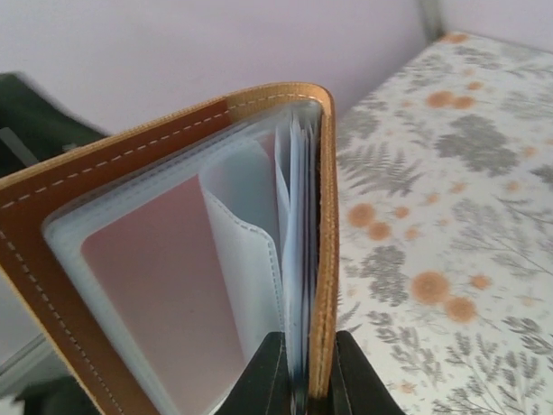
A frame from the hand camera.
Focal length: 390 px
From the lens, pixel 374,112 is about 65 cm away.
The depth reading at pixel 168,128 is 9 cm.
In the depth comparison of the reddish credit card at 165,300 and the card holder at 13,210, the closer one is the card holder.
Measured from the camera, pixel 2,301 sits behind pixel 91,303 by 56 cm.
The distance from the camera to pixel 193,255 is 11 cm.
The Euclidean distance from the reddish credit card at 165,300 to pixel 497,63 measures 66 cm.
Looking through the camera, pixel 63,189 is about 8 cm away.
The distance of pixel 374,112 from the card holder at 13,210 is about 64 cm.
